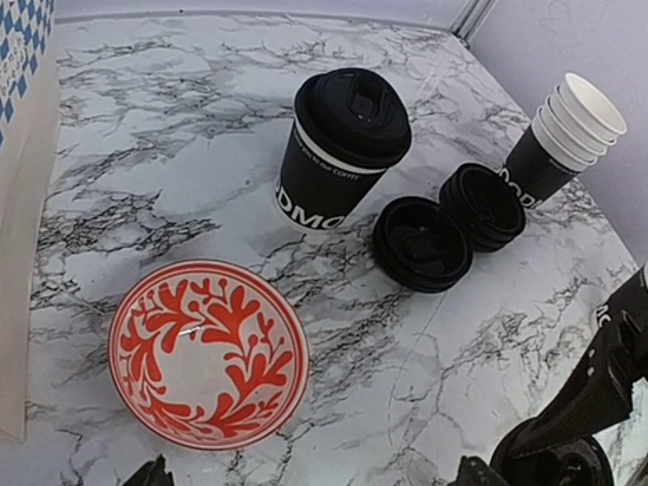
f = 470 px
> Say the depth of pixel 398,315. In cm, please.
38.2 centimetres
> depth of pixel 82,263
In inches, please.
12.1 inches
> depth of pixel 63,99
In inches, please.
15.1 inches
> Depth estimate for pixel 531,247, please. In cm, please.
50.1 centimetres
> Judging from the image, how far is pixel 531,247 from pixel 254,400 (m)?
0.372 metres
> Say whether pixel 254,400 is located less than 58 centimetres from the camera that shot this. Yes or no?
yes
